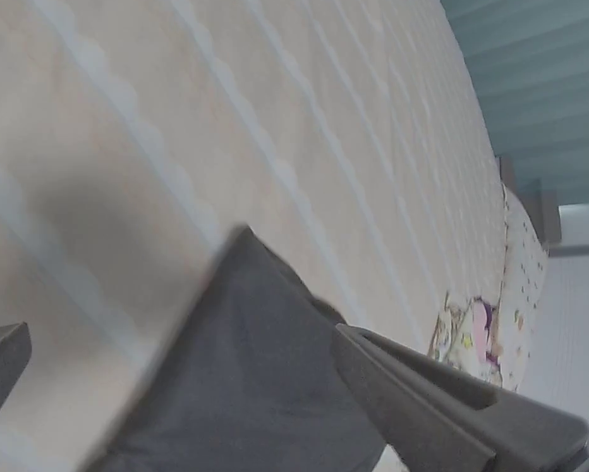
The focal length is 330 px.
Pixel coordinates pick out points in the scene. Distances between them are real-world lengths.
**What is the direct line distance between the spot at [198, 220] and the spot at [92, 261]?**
~6.6 cm

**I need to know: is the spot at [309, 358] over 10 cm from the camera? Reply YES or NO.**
YES

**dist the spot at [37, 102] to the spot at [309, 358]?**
~23.5 cm

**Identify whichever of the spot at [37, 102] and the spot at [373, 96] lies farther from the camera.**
the spot at [373, 96]

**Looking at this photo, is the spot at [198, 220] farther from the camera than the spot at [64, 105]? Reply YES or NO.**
YES

